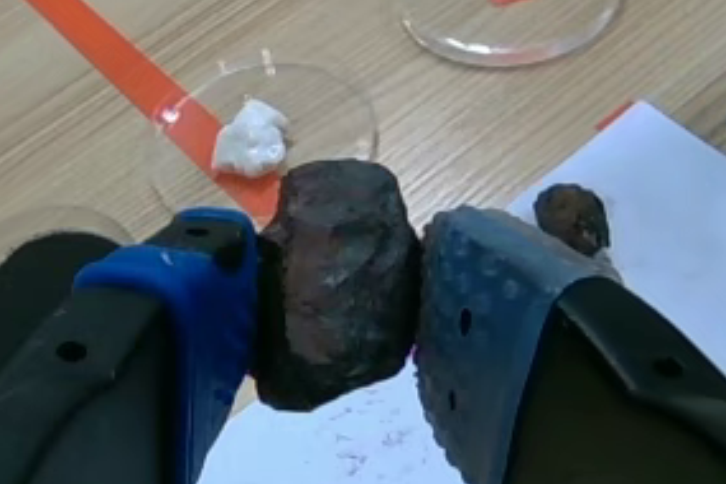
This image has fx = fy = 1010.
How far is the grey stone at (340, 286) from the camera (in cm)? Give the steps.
Actual size ~ 2.0 cm
Edges: (261, 281), (418, 291)
Size in pixels = sqrt((418 - 261)**2 + (291 - 281)**2) = 157 px
Depth = focal length * actual size / size in pixels = 1010 * 2.0 / 157 = 12.9 cm
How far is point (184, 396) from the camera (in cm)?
11.9
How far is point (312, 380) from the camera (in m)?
0.13
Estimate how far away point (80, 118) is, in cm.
43.3
